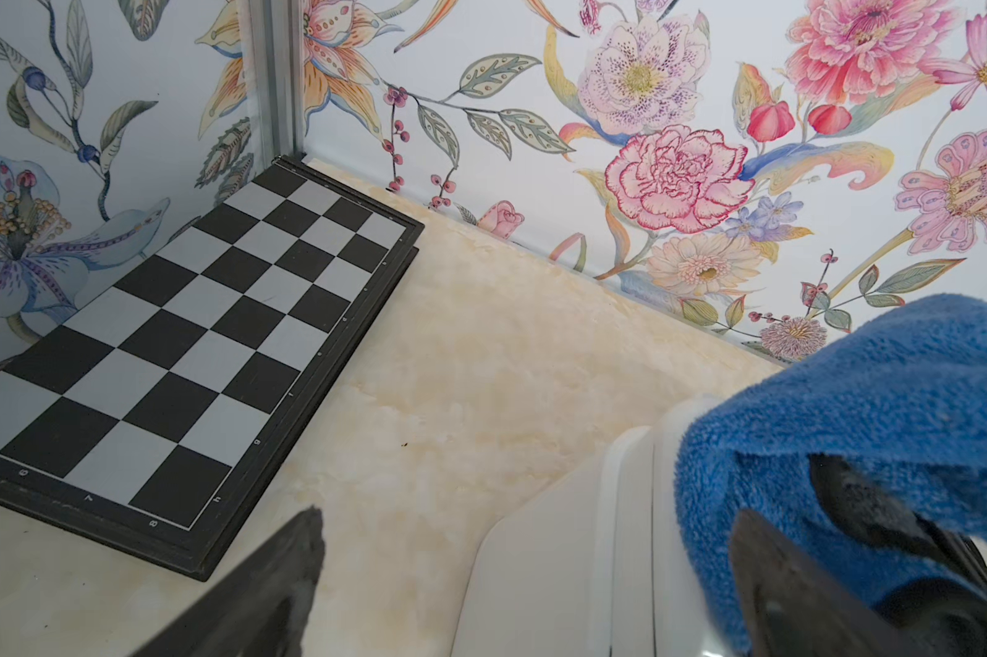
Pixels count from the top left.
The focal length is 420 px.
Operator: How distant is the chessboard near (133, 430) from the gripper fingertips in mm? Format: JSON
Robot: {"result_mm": 288}
